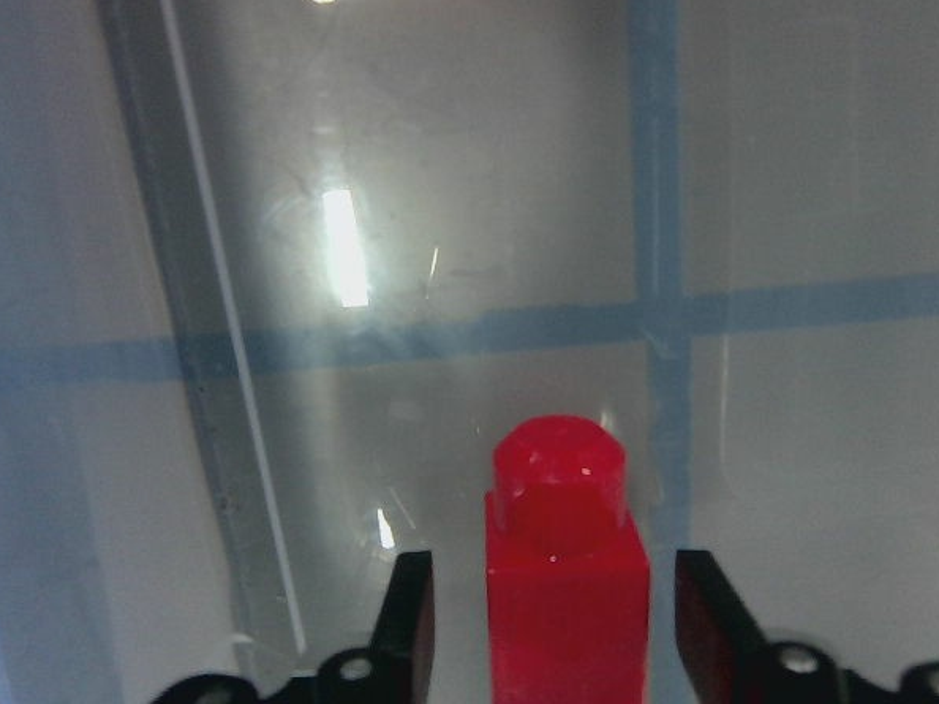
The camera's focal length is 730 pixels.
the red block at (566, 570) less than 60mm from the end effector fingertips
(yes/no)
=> Yes
